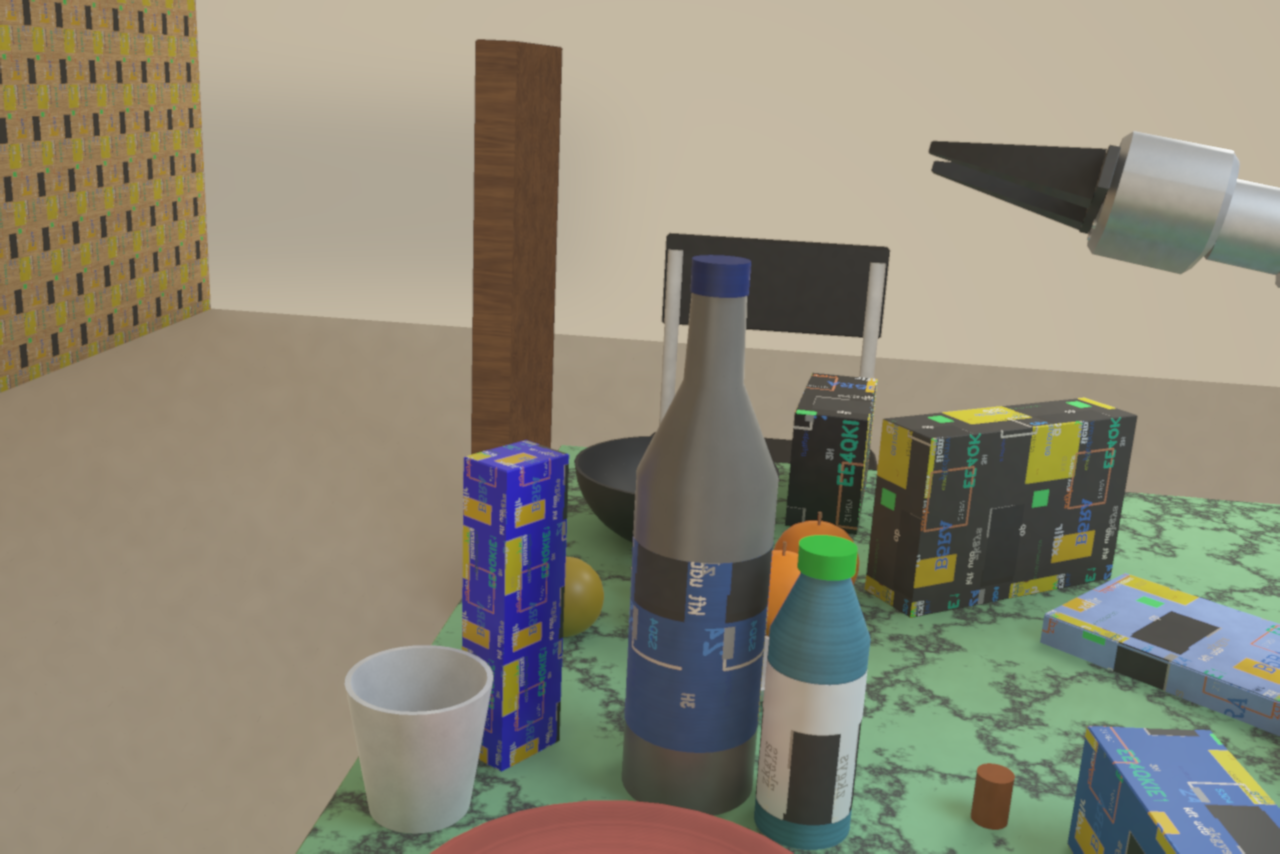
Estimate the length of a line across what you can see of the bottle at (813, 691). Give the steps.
Real size ~ 5.1 cm
Edges: (765, 687), (863, 696)
Size in the image = sqrt((863 - 765)**2 + (696 - 687)**2) = 98 px
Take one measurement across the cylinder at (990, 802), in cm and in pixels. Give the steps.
Real size ~ 3.5 cm
Edges: (987, 828), (997, 764)
Size in the image = sqrt((997 - 987)**2 + (828 - 764)**2) = 65 px
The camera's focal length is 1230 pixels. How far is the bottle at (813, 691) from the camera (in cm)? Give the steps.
Distance from the camera = focal length * real size / size in the image = 1230 * 5.1 / 98 = 64.0 cm
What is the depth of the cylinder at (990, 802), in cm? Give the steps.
Distance from the camera = focal length * real size / size in the image = 1230 * 3.5 / 65 = 66.2 cm
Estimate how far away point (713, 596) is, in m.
0.640
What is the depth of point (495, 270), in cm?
233.3
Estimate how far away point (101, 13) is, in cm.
456.7
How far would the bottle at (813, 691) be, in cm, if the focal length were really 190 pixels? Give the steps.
Distance from the camera = focal length * real size / size in the image = 190 * 5.1 / 98 = 9.9 cm
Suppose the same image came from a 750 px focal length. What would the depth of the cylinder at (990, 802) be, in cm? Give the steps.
Distance from the camera = focal length * real size / size in the image = 750 * 3.5 / 65 = 40.4 cm
